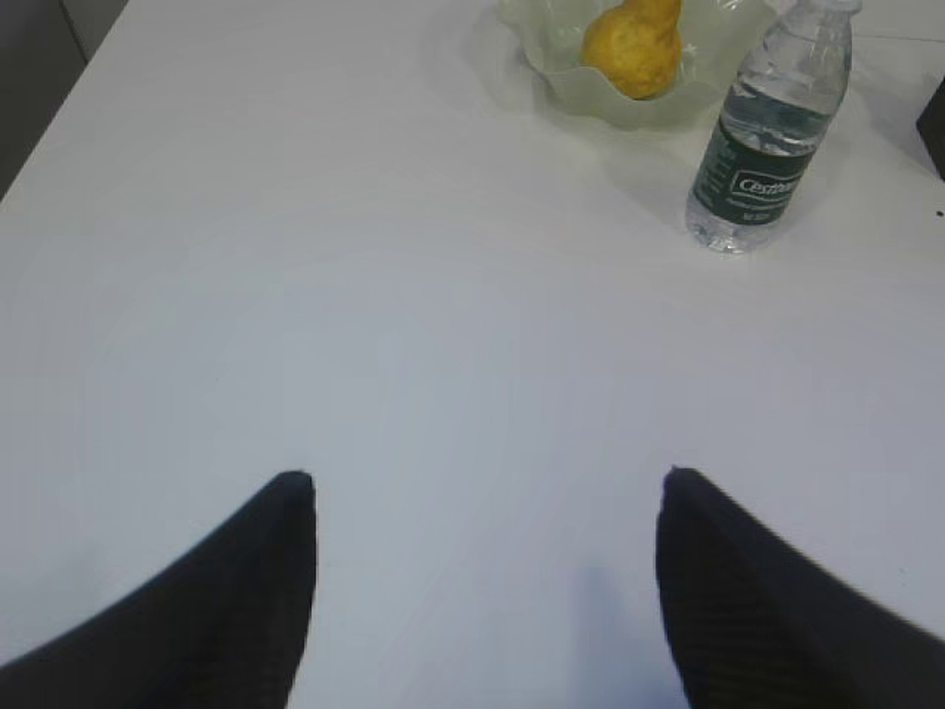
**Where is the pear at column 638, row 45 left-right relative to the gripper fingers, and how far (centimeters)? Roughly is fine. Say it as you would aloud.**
ten centimetres to the right

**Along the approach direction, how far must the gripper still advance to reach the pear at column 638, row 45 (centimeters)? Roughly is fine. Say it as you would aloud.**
forty-one centimetres

